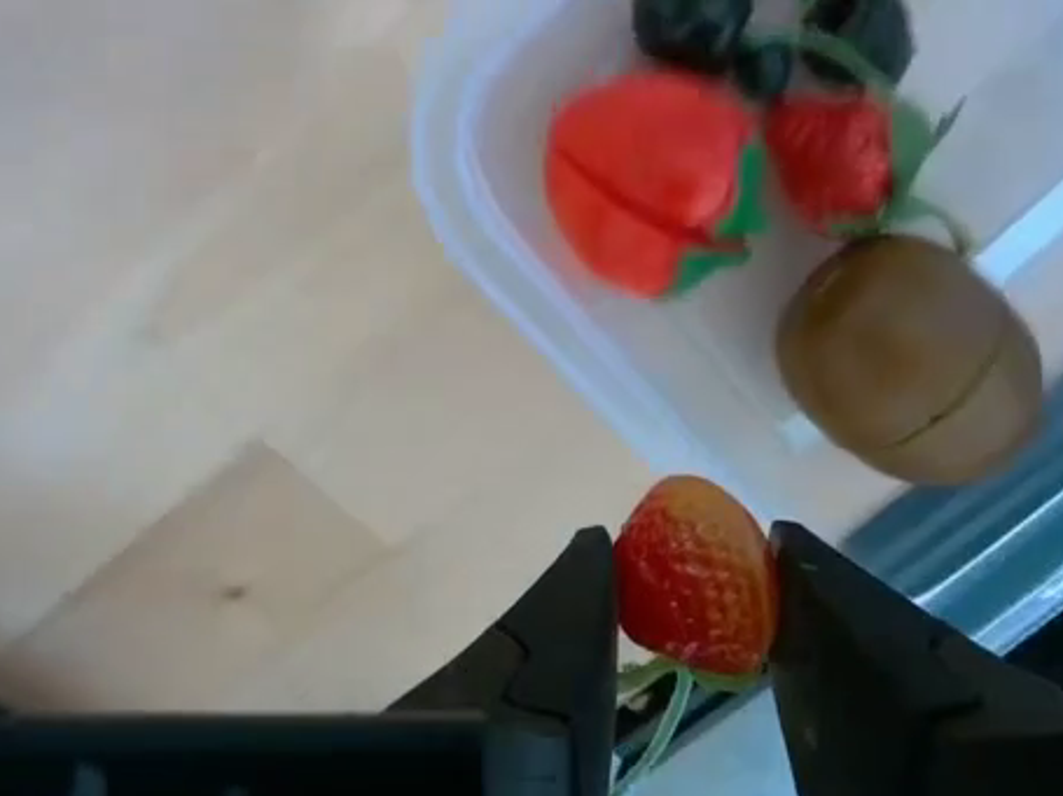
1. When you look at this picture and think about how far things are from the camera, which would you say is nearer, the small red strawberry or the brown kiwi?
the small red strawberry
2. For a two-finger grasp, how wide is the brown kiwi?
around 0.064 meters
